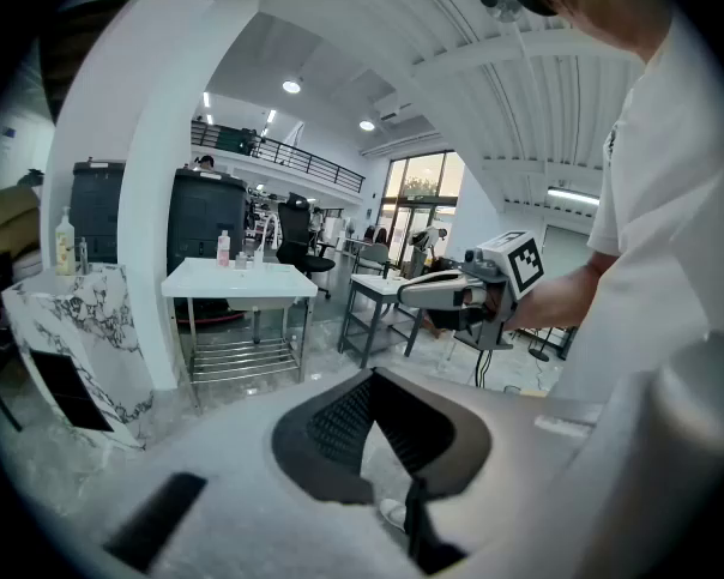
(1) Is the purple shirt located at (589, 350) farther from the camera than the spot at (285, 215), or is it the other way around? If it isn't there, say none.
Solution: none
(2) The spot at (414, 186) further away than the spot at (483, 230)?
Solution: Yes.
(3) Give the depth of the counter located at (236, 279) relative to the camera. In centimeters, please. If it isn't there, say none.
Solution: 79 cm.
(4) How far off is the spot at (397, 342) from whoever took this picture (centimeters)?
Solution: 199 cm.
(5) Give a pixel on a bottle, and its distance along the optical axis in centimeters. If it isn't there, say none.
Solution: (222, 247), 87 cm
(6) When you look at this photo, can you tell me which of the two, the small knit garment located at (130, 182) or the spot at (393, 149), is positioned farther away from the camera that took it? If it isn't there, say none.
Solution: none
